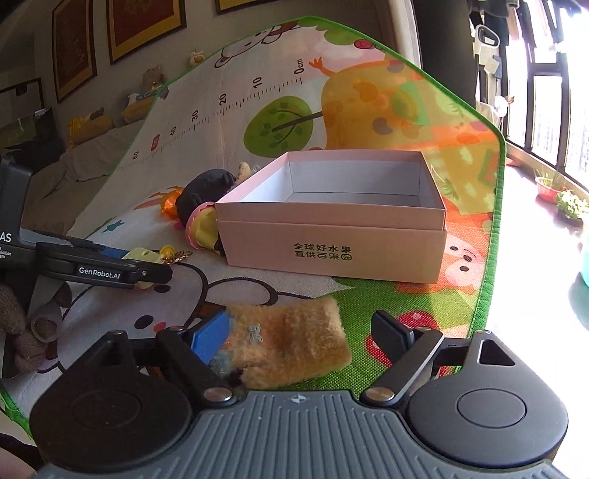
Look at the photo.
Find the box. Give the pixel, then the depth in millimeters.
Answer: (331, 251), 223mm
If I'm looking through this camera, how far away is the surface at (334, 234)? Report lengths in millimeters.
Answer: 214mm
